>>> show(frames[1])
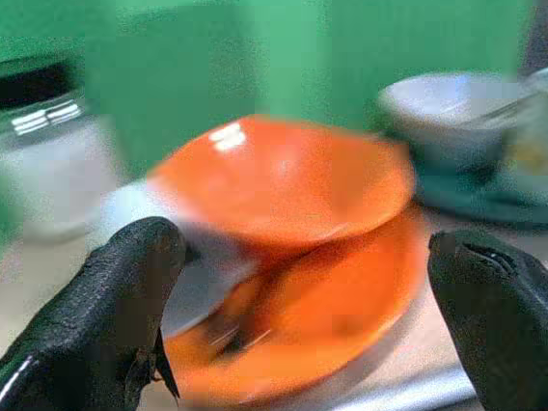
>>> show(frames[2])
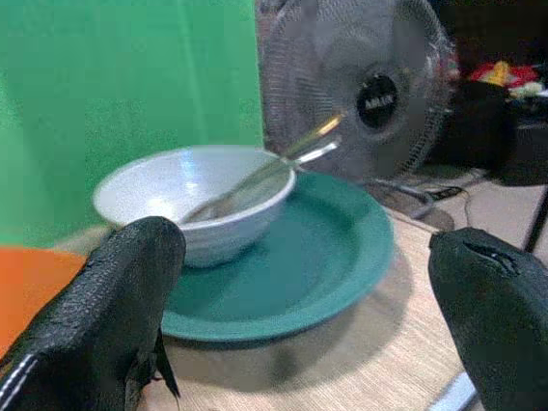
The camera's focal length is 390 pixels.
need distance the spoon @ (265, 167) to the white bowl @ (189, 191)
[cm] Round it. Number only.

7

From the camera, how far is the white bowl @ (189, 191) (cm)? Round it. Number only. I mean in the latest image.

34

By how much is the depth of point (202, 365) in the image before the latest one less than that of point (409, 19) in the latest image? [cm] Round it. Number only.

50

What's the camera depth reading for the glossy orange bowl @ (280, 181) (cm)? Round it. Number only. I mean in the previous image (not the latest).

35

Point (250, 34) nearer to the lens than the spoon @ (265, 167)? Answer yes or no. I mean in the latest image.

No

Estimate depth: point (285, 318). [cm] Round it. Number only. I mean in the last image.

22

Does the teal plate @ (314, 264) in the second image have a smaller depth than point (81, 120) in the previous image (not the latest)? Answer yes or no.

Yes

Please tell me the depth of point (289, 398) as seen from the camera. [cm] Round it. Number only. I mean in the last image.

21

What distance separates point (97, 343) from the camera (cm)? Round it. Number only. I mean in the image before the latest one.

6

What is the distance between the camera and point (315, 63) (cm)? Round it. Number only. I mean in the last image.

65

